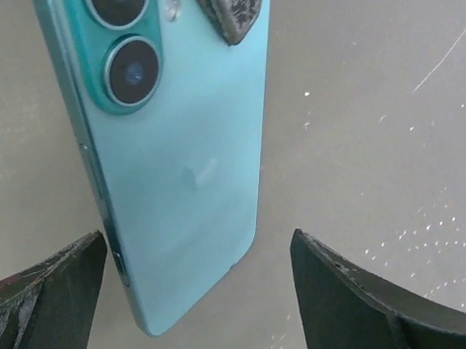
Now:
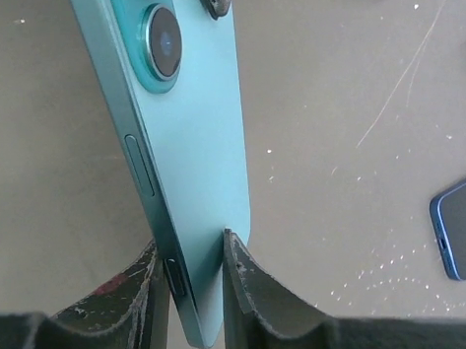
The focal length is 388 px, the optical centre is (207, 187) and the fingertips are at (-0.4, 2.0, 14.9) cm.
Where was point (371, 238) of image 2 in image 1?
[420, 195]
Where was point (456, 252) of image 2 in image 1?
out of view
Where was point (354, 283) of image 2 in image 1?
[393, 243]
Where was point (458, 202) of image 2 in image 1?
out of view
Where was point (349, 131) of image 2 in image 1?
[405, 73]
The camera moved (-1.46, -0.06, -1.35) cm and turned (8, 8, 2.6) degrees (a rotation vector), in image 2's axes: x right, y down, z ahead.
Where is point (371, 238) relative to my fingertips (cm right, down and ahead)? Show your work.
Same point in image 1: (420, 195)
Lens distortion: small
Without the rotation = (420, 195) rotated by (-8, -8, -2.6) degrees = (357, 239)
Parallax in x = 357 − 371 = -14 px
Pixels from centre = 357 − 207 = 150 px
Depth = (focal length × move right − pixels from centre × move ahead) / parallax = (388 × (-1.46) − 150 × (-1.35)) / (-14) = (-566.48 − (-202.5)) / (-14) = -363.98 / (-14) = 26.0 cm
Right of the camera = (x − centre x) × depth / focal length = (371 − 207) × 26.0 / 388 = 11.0 cm
Down from the camera = (y − centre y) × depth / focal length = (238 − 187) × 26.0 / 388 = 3.4 cm
From the fingertips = (right, down, depth) − fingertips = (11.0, 3.4, 26.0) − (-0.4, 2.0, 14.9) = (11.4, 1.4, 11.1) cm
Would closing now pinch that exact spot? no
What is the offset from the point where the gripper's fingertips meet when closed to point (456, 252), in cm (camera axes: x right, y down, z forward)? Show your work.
Same point in image 1: out of view, so can't triangulate
Depth ≈ 30.3 cm
Right of the camera ≈ 19.7 cm
Down from the camera ≈ 5.2 cm
From the fingertips = (right, down, depth) − fingertips = (19.7, 5.2, 30.3) − (-0.4, 2.0, 14.9) = (20.1, 3.2, 15.4) cm
Would closing now pinch that exact spot? no
